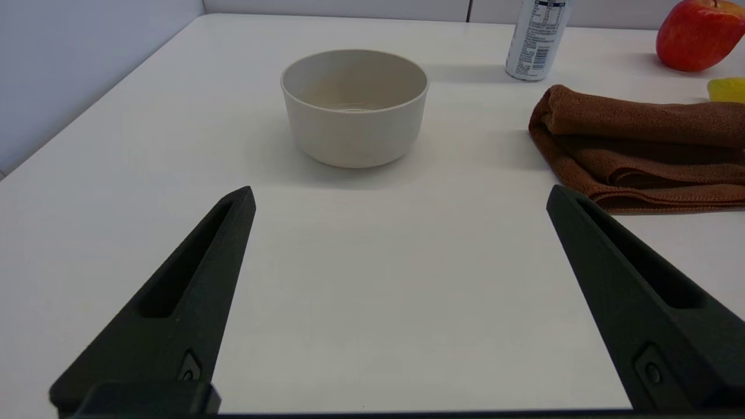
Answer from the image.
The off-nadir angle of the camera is 47°.
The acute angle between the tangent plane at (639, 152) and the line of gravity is 77°.
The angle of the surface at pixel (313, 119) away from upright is 7°.
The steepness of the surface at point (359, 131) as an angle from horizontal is 80°.
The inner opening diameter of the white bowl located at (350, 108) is 106 mm.
